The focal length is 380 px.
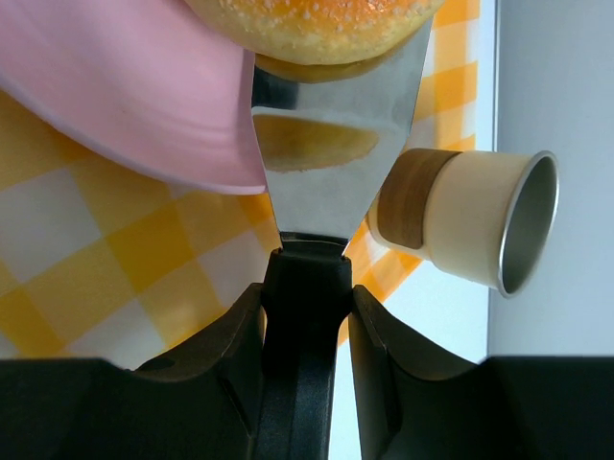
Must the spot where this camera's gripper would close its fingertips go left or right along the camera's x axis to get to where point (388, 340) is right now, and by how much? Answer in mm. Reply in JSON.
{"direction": "right", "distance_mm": 20}

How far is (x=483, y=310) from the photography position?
44.5cm

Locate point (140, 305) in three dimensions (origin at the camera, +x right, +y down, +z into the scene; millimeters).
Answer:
(-62, 25, 134)

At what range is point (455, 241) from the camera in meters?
0.19

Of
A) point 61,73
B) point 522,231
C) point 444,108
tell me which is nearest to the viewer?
point 61,73

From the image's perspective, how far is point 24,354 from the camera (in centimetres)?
11.1

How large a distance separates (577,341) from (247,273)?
496mm

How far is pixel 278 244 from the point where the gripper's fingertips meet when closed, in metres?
0.03

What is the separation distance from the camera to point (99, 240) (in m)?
0.12

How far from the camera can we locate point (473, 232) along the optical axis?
0.18 meters

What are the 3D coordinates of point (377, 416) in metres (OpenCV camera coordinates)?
(0.014, 0.041, 0.084)

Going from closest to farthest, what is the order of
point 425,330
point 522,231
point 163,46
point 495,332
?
point 163,46 → point 522,231 → point 425,330 → point 495,332

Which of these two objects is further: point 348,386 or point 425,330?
point 425,330

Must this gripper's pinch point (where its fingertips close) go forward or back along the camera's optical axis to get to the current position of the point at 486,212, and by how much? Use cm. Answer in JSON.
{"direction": "forward", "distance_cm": 2.8}

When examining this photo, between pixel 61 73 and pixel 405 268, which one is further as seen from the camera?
pixel 405 268

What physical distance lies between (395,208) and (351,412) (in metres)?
0.16

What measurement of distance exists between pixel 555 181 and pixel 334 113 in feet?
0.51

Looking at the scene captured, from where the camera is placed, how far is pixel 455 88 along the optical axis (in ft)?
0.81

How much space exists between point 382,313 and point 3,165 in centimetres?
10.9

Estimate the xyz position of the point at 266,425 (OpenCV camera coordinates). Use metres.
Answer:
(-0.015, 0.060, 0.118)

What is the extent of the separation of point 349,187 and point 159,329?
0.290 feet

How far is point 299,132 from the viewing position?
0.372 feet

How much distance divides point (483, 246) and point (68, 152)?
0.17 m

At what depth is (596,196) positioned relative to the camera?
0.37 m

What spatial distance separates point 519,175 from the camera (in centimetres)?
17.3

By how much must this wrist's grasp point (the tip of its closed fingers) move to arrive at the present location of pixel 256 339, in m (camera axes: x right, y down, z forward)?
(-0.014, 0.010, -0.035)

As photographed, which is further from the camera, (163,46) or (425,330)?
(425,330)
